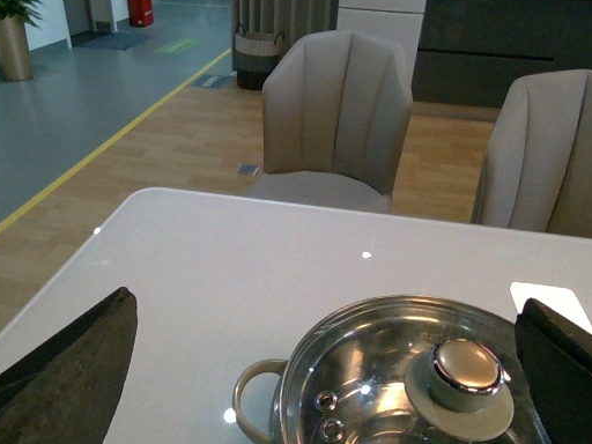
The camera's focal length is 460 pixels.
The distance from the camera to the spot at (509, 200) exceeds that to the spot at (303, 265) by 44.3 cm.
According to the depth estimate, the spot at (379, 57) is 140.5 cm from the camera.
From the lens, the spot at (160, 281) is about 65.2 cm away.
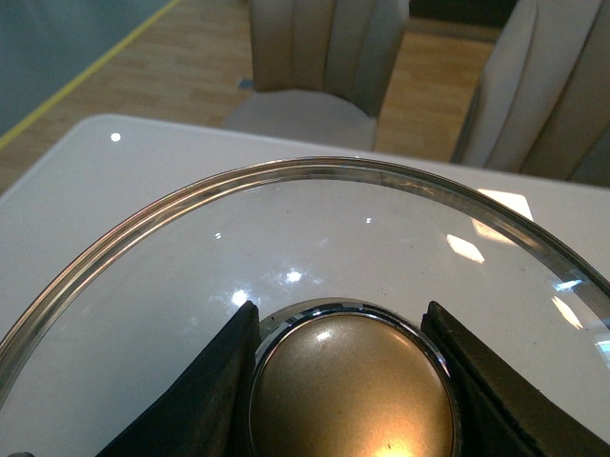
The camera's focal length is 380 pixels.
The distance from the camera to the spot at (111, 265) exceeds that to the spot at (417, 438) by 8.8 cm.
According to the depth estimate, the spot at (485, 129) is 88.5 cm from the camera.
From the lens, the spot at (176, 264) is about 17.6 cm away.
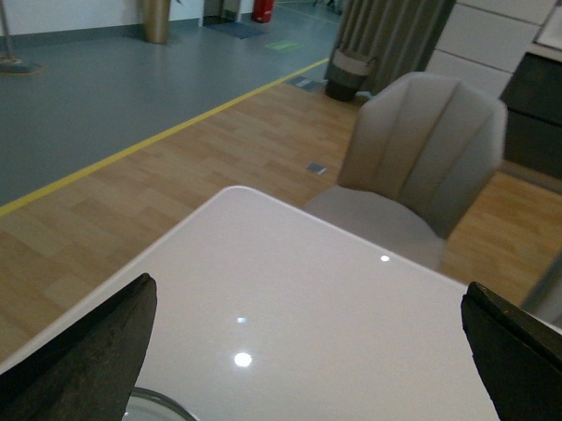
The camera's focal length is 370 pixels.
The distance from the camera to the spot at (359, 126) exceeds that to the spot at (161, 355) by 89.8 cm.
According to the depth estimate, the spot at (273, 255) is 60.1 cm from the camera.
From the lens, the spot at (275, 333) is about 48.5 cm away.
